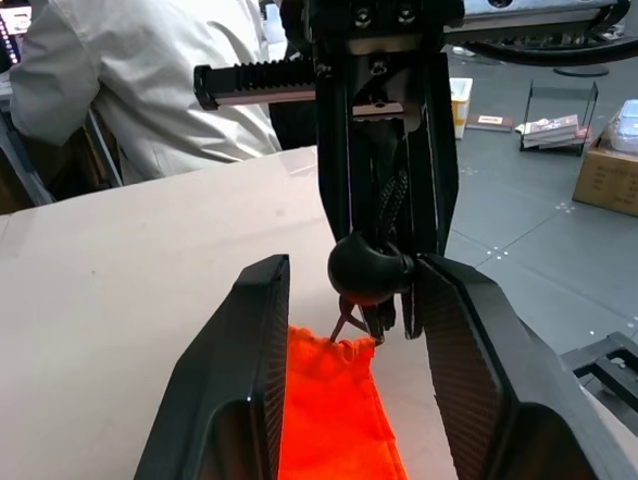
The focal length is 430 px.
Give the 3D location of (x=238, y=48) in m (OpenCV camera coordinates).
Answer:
(-0.163, -0.388, 0.857)

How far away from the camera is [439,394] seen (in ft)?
0.33

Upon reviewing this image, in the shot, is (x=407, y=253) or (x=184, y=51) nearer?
(x=407, y=253)

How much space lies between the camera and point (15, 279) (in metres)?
0.38

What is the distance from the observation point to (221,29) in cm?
81.5

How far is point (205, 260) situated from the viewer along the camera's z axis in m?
0.38

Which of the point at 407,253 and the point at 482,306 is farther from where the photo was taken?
the point at 407,253

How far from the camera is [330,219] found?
0.11m

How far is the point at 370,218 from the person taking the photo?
10.4 cm

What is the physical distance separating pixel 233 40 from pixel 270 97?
791mm

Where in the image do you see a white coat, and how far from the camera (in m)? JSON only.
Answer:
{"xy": [149, 73], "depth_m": 0.751}

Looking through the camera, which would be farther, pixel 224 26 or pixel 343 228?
pixel 224 26

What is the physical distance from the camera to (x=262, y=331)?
71 millimetres

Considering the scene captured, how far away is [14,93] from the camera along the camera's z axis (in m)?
0.76

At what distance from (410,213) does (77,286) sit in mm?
352

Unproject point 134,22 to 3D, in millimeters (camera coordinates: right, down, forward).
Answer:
(-310, -366, 703)

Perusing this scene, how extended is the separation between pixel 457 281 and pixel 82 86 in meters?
0.84

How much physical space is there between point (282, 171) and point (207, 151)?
0.41 metres
